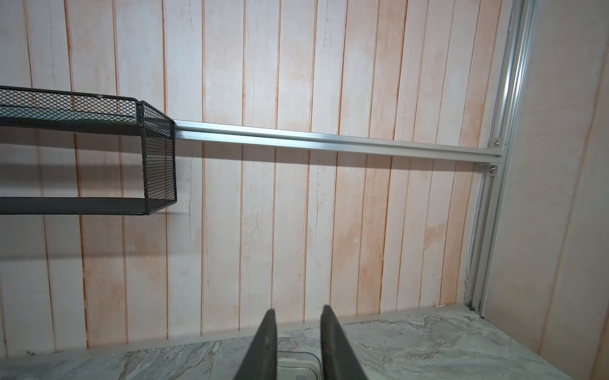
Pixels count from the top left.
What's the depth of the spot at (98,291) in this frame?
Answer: Around 39.6 centimetres.
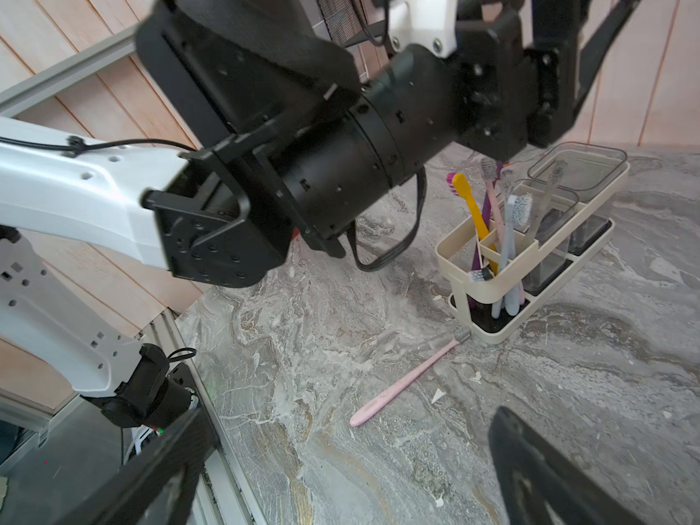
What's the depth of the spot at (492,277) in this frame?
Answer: Around 31.5 centimetres.
